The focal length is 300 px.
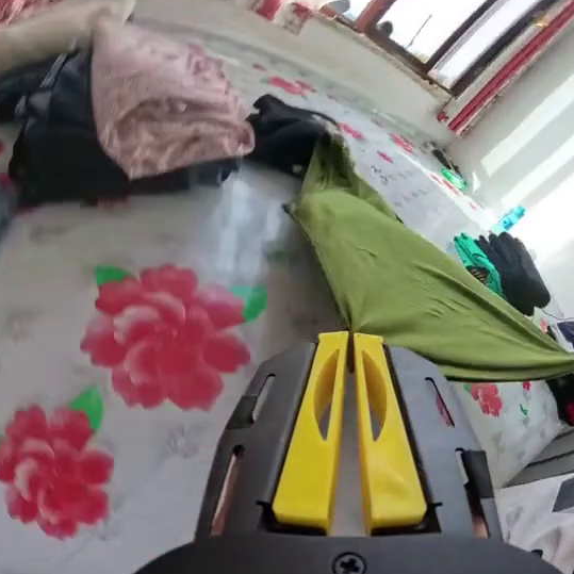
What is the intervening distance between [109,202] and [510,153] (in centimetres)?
207.7

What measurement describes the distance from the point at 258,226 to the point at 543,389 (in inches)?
36.77

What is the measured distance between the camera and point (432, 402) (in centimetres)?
7.7

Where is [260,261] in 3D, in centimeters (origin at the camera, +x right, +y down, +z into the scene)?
(-4.2, -4.0, 47.2)

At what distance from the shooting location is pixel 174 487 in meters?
0.235

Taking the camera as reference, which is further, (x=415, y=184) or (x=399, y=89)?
(x=399, y=89)

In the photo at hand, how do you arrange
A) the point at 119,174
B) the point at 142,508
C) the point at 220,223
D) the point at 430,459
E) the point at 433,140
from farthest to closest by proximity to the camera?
the point at 433,140 > the point at 220,223 > the point at 119,174 > the point at 142,508 > the point at 430,459

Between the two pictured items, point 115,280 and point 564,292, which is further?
point 564,292

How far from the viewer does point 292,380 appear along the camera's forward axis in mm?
93

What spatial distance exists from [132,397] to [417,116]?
7.096 feet

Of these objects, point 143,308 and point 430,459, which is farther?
point 143,308

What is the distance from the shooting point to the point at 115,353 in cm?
29.7

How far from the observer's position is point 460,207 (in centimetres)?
133.4

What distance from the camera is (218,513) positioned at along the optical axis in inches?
2.25

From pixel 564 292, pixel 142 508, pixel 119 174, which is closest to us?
pixel 142 508

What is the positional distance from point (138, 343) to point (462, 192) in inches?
73.68

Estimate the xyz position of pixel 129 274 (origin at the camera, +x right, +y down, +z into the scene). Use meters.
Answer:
(-0.201, -0.021, 0.363)

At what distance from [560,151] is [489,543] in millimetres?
2062

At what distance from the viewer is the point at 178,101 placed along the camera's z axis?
1.164 ft

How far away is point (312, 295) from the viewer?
0.471m

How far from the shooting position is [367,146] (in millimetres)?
1166

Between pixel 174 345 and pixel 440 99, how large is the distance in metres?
2.119

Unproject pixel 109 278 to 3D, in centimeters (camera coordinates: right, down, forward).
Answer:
(-22.2, -1.7, 34.9)
